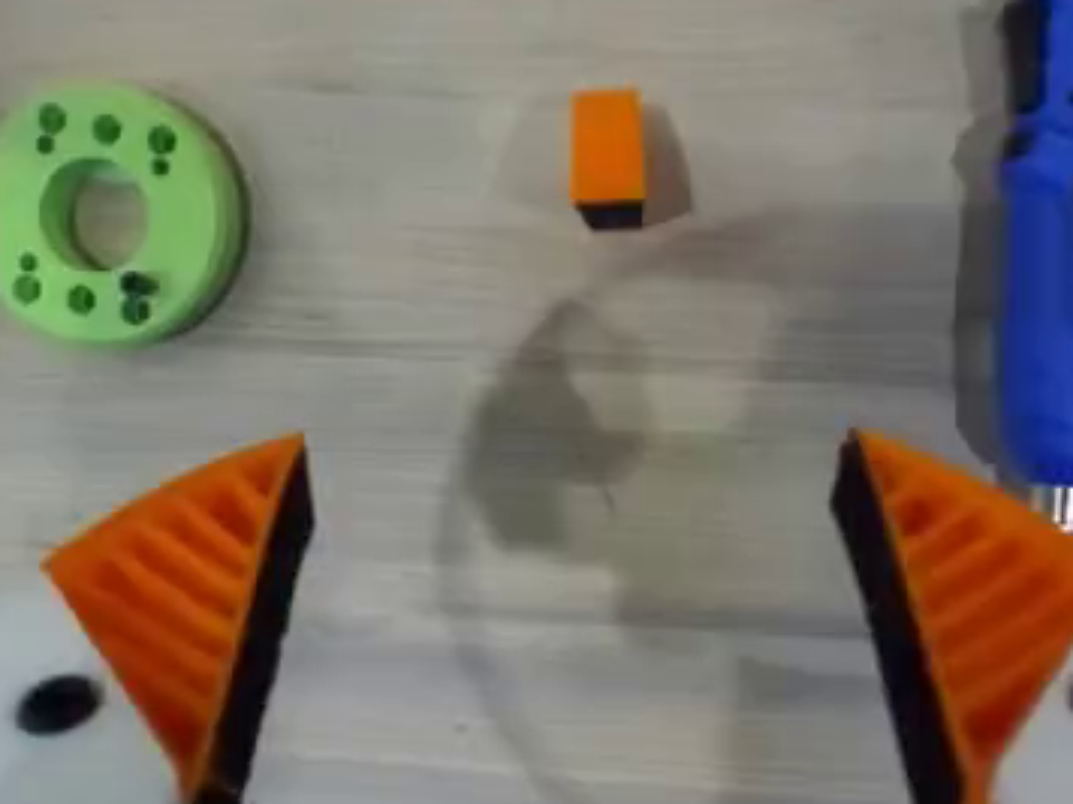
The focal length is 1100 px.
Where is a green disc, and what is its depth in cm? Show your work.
Position in the image: (85, 127)
Endpoints: (108, 85), (108, 344)
Size in pixels = 344 - 85 = 259 px
Physical size: about 8.6 cm
Depth = focal length * physical size / size in pixels = 1100 * 8.6 / 259 = 36.5 cm
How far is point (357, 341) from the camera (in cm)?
38.6
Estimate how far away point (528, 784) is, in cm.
39.4
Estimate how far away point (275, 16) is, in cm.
38.0
